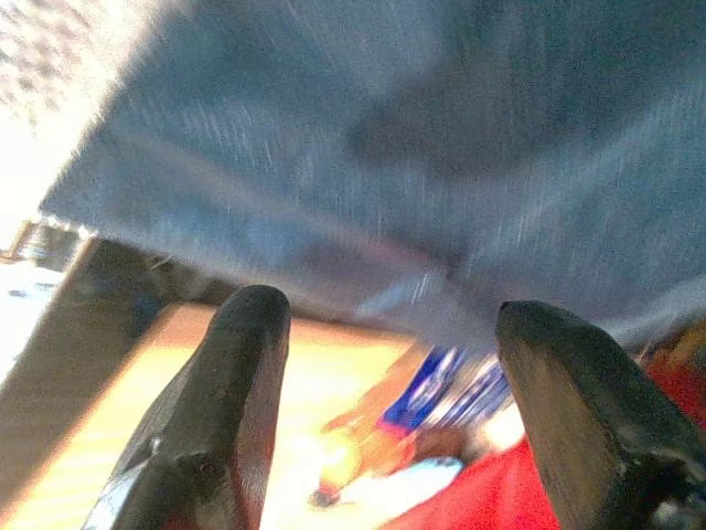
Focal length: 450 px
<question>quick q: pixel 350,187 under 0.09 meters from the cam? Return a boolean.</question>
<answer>False</answer>
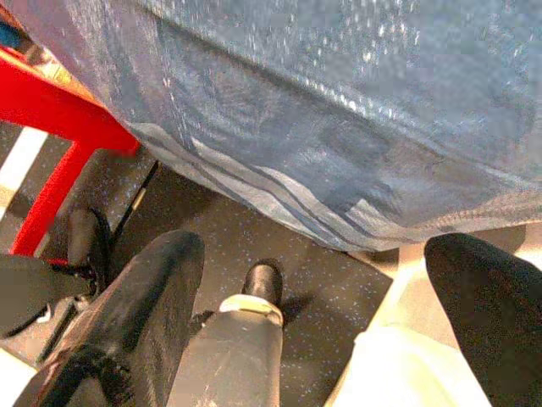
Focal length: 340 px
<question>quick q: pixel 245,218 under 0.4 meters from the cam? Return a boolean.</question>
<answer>False</answer>
